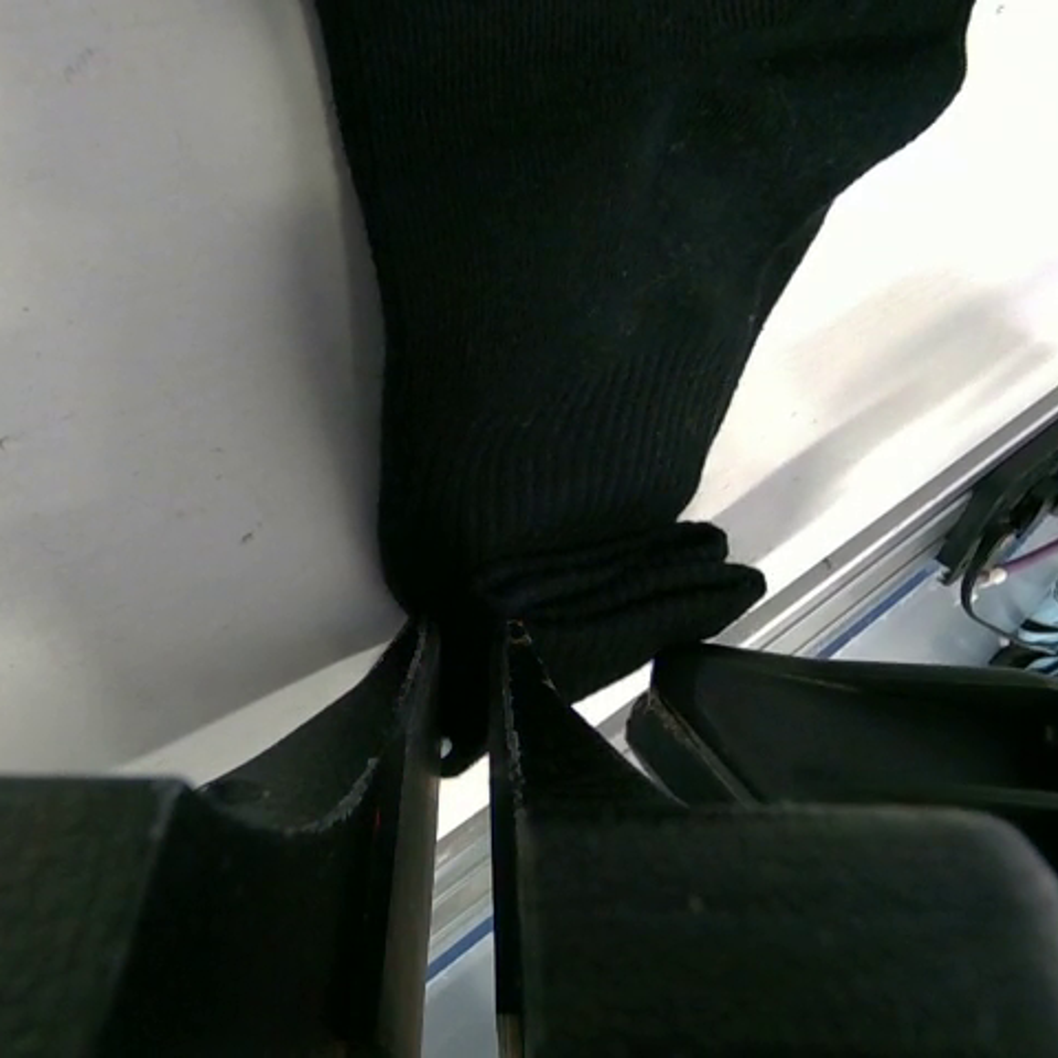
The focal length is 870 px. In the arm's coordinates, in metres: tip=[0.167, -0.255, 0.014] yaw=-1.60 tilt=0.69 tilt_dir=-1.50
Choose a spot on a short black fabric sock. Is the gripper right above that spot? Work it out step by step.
Short black fabric sock: at (600, 181)
Where the gripper would land: (437, 601)
Gap right in the picture ~ 0.025 m
Gap up in the picture ~ 0.072 m
Picture right, in the arm's axes = (cos(yaw), sin(yaw)) = (cos(-1.60), sin(-1.60)) = (-0.029, -1.000)
Picture up, in the arm's axes = (-sin(yaw), cos(yaw)) = (1.000, -0.029)
Move = gap right * picture right + gap up * picture up = 0.025 * (-0.029, -1.000) + 0.072 * (1.000, -0.029) = (0.071, -0.027) m
Goal = tip + move = (0.167, -0.255) + (0.071, -0.027) = (0.238, -0.282) m
Length of the move = sqrt(0.071**2 + (-0.027)**2) = 0.076 m
Lined up (within 0.02 m)? 0.076 >= 0.02, so no
